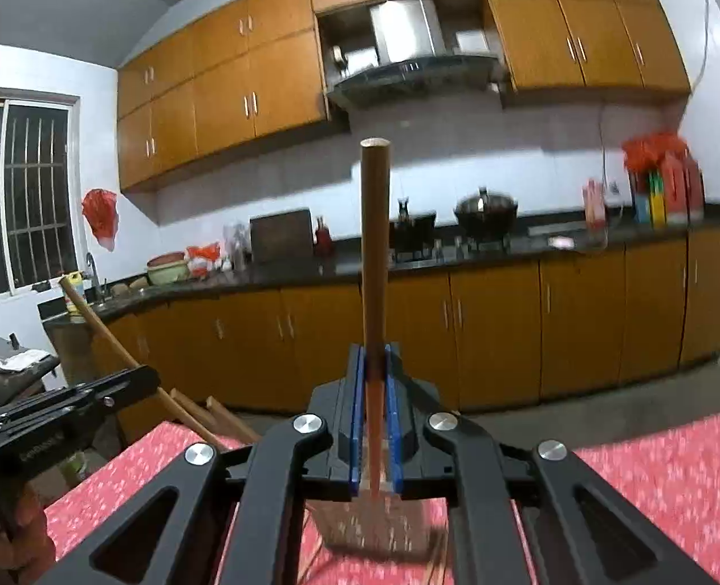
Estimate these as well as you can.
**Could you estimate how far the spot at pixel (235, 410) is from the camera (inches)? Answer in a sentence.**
From the lens, the spot at pixel (235, 410) is about 74.3 in away.

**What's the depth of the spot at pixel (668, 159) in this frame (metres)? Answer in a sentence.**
Looking through the camera, the spot at pixel (668, 159) is about 1.144 m away.

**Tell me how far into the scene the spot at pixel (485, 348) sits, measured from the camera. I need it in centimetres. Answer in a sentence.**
The spot at pixel (485, 348) has a depth from the camera of 141.7 cm.

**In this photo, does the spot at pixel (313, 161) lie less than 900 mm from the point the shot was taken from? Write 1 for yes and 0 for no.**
0

